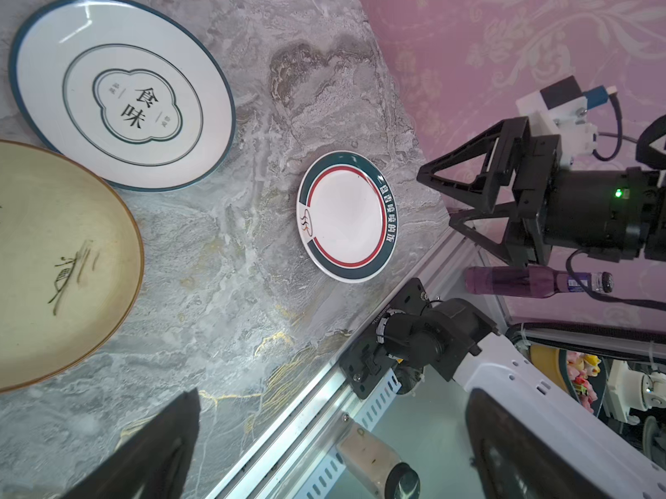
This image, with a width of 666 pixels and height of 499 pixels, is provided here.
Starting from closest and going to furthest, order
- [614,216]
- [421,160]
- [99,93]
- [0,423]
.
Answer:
[614,216] → [0,423] → [99,93] → [421,160]

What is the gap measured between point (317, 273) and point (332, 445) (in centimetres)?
21.9

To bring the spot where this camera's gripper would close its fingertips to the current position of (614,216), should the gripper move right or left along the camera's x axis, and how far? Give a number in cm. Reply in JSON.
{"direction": "right", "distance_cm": 19.1}

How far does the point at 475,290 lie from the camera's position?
1.849 ft

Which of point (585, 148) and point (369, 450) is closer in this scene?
point (585, 148)

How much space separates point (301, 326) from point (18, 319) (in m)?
0.264

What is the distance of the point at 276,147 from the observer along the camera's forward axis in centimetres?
37.1

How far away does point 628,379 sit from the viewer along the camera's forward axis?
0.923m

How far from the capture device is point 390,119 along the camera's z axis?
492mm

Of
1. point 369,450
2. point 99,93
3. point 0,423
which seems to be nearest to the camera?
point 0,423

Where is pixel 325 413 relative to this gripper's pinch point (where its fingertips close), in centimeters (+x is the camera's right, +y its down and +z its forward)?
(-0.9, 16.0, 29.1)

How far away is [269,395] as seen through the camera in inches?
13.61

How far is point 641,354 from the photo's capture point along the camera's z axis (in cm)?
48.1

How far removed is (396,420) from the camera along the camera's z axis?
0.451m

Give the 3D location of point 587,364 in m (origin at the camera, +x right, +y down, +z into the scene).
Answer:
(0.633, 0.268, 0.702)

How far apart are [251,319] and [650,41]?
56.8 cm

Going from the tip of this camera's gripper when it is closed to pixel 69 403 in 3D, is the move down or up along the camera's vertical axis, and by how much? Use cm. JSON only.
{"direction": "down", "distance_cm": 7.8}

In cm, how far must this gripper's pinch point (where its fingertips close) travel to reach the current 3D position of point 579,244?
22.3

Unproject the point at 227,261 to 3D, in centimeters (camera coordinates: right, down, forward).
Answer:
(-12.3, 1.3, 32.9)

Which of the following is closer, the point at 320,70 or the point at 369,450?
the point at 369,450

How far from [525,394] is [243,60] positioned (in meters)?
0.477

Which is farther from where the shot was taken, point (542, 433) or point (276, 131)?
point (276, 131)

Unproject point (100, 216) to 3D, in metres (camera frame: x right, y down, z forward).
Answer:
(-0.212, -0.028, 0.255)

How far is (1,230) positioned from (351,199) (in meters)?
0.362

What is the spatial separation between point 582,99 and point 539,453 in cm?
28.1

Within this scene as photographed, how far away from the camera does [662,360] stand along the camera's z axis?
462mm

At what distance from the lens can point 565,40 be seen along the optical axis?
1.236 feet
